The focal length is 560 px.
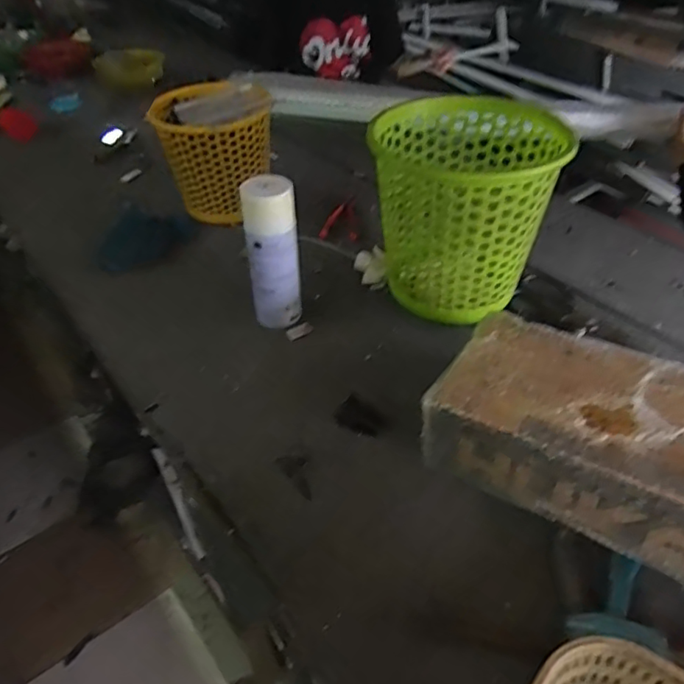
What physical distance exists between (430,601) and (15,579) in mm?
1776

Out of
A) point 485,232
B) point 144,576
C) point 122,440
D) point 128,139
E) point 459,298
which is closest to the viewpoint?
point 485,232

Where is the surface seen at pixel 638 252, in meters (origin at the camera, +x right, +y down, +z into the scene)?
(0.519, -0.157, 0.982)

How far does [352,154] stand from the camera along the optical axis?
1189 millimetres

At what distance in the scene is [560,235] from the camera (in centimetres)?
103.0

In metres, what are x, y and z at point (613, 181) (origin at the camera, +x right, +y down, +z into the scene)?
(1.007, -0.595, 2.081)

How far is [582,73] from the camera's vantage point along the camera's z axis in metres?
2.355

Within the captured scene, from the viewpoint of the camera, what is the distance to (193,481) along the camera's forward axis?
2.052 feet

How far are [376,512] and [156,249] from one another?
2.218ft

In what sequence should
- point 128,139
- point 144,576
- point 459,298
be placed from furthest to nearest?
point 144,576
point 128,139
point 459,298

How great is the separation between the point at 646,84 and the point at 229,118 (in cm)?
200.6

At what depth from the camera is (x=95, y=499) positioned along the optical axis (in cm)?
200.6

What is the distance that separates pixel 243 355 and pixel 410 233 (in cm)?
28.1

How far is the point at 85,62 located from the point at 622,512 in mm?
2127

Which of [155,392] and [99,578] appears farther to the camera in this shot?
[99,578]

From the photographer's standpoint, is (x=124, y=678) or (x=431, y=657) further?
(x=124, y=678)

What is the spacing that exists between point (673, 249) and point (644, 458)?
2.124 feet

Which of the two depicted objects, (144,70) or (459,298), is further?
(144,70)

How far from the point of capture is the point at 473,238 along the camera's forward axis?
68.7cm

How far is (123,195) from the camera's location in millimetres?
1155

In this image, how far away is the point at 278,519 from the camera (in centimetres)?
57.5

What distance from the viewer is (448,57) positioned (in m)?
1.696

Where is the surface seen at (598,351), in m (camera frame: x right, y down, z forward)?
(0.267, 0.010, 0.584)
